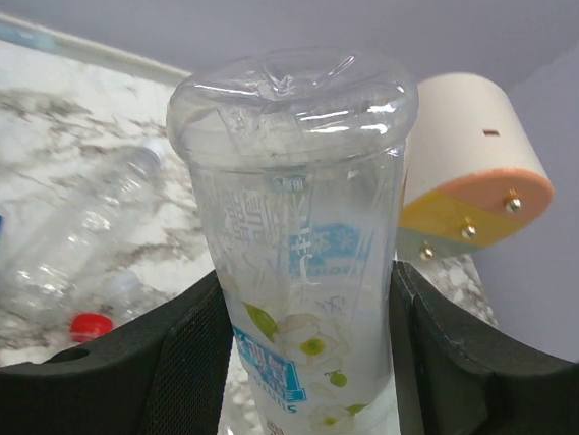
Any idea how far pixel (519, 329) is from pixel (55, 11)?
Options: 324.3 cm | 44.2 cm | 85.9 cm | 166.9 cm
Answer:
85.9 cm
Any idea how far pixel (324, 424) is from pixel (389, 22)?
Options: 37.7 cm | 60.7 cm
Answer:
60.7 cm
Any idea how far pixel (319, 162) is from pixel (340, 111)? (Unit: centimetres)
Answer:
1.3 cm
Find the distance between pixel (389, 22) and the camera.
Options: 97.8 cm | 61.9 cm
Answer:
61.9 cm
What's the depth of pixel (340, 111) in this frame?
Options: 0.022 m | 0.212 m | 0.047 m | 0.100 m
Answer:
0.100 m
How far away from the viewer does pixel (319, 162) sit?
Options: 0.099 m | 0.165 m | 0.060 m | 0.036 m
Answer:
0.099 m
